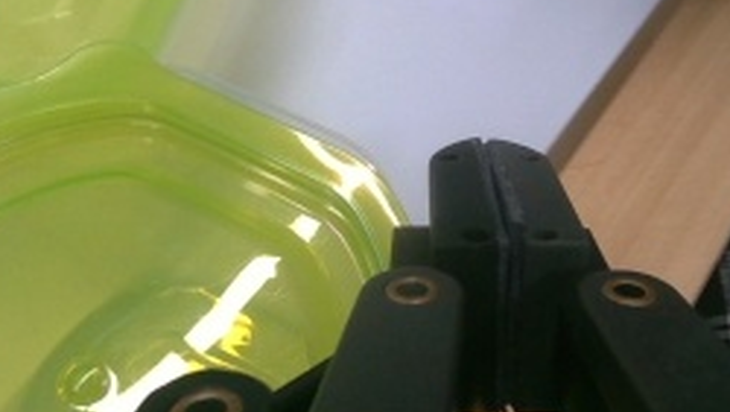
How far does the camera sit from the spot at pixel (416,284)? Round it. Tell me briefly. It's about 8 centimeters away.
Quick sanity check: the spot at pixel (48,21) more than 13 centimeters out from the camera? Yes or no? yes
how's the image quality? a bit blurry and low-res, with bright glare on the plastic
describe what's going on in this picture a closed black gripper hovers beside a see-through yellow-green plastic container on a white surface, with a strip of light wood off to the right.
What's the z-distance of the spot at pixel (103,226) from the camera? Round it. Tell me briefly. Roughly 17 centimeters.
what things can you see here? a black gripper, clear yellow-green plastic containers, a white surface and some light wood.
